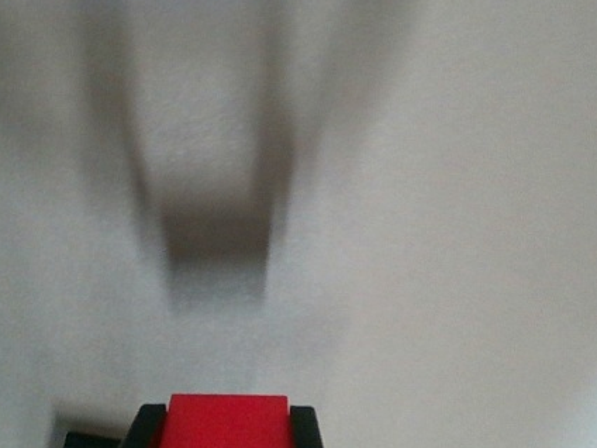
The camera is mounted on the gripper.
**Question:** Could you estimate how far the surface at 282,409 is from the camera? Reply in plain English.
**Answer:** 14.3 cm or so.

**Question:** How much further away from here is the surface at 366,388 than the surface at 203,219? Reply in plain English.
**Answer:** That's about 5.6 cm.

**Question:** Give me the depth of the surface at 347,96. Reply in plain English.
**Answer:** 16.3 cm or so.

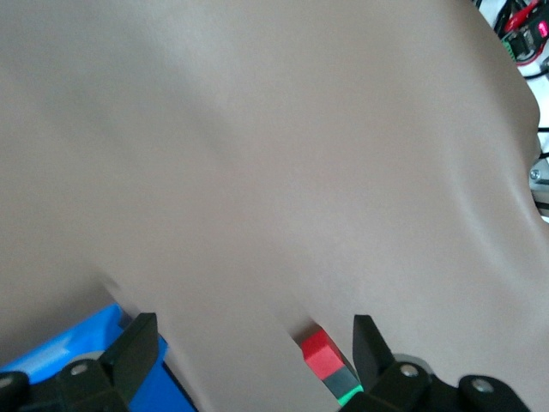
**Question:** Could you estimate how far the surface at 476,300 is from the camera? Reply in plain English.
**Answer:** 41.9 cm or so.

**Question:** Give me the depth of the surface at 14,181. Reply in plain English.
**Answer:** 36.7 cm or so.

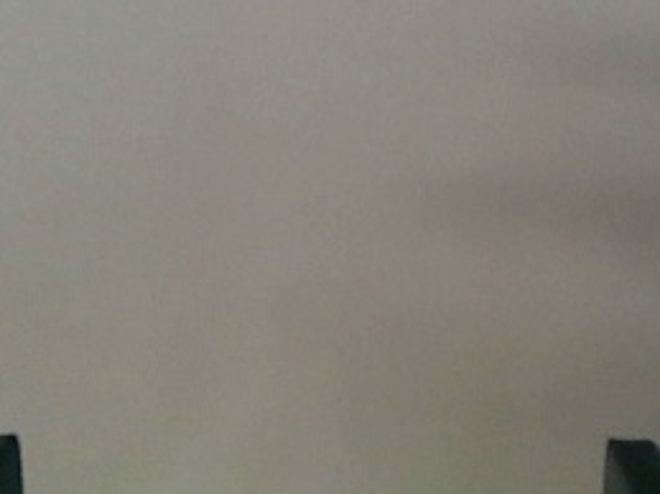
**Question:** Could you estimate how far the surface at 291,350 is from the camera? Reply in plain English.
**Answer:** 68.1 cm or so.

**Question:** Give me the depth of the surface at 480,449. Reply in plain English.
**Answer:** 69.6 cm or so.

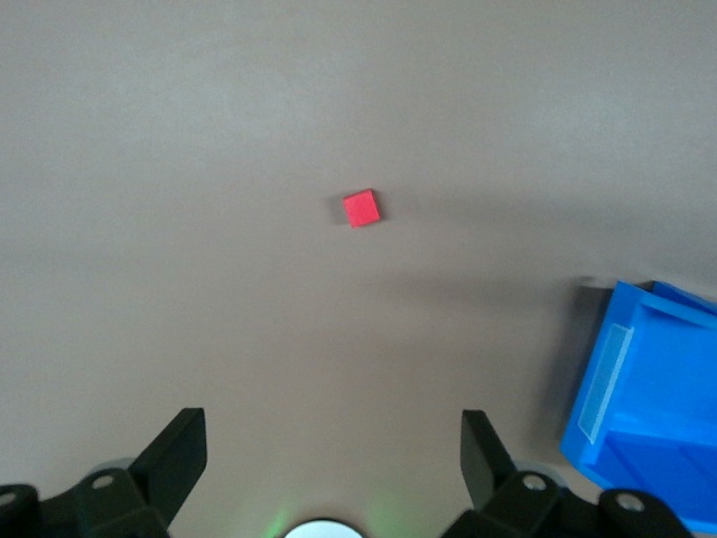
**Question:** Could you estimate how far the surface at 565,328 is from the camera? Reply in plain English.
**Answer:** 55.9 cm or so.

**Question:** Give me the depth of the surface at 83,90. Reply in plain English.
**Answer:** 49.7 cm or so.

